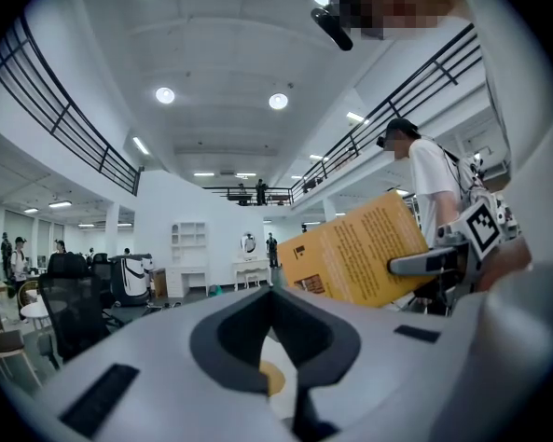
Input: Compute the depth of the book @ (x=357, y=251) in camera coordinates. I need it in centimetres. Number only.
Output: 18
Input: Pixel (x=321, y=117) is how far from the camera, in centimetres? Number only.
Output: 415
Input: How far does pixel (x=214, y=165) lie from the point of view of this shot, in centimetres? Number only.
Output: 729
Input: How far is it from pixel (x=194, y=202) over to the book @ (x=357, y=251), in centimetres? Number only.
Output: 427
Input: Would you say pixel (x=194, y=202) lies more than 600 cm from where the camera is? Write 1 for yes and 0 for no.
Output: 0
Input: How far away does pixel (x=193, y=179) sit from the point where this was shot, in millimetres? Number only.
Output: 7804
